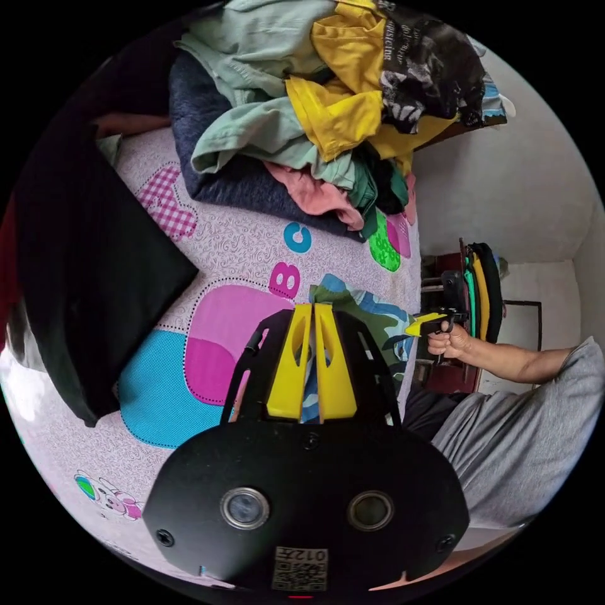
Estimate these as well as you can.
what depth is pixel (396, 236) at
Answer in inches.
Around 15.7 in
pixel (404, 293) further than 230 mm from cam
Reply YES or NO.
YES
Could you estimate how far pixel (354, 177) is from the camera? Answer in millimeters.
Around 202 mm
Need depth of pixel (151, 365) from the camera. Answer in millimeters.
Around 127 mm
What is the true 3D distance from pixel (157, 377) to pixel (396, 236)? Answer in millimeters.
Around 527 mm
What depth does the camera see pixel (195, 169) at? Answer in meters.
Around 0.112 m
